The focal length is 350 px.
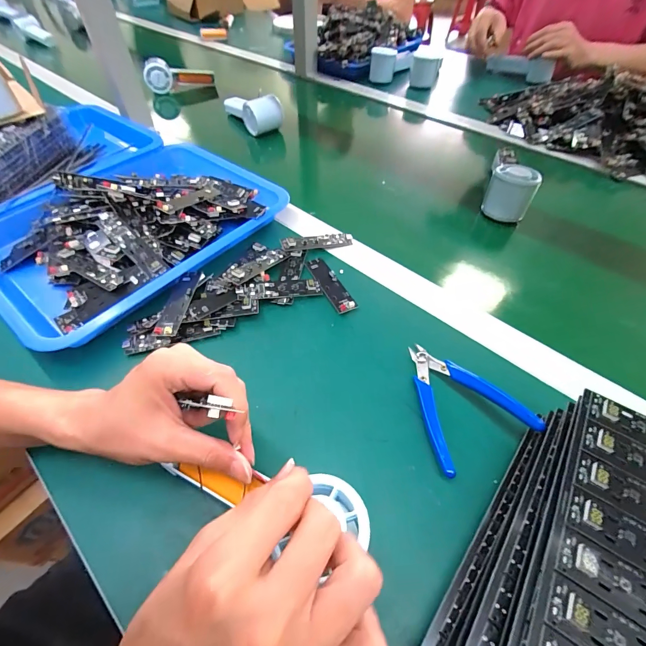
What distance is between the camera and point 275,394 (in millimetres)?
322

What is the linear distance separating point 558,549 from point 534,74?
0.978 meters

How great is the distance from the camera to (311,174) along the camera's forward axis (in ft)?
4.255

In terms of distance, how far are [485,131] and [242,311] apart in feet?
2.013

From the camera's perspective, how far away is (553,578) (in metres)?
0.188

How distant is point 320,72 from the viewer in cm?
83.7

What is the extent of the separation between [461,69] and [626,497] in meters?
1.157

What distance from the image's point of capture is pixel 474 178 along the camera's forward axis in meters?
1.168

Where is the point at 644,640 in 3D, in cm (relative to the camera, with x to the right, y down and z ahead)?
(15.2, 15.0, 17.2)

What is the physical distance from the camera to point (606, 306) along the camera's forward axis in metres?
0.390

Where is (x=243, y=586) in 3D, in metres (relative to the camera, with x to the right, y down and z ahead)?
(-0.031, 0.102, 0.138)

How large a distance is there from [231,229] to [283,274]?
8.7 cm

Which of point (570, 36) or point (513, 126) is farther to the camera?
point (570, 36)

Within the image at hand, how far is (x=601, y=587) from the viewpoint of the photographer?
0.183 metres

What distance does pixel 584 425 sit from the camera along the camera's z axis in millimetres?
237

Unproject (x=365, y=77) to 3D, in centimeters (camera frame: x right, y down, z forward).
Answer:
(9.9, -58.2, 81.2)

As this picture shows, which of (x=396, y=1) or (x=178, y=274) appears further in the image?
(x=396, y=1)

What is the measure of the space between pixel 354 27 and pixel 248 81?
1.260ft

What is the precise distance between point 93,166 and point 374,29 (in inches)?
29.54

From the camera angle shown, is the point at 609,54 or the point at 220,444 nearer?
the point at 220,444

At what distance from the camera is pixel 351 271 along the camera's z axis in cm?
42.1

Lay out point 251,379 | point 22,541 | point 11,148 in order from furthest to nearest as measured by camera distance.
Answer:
point 22,541, point 11,148, point 251,379

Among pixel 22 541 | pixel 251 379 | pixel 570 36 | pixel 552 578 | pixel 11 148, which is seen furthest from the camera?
pixel 570 36
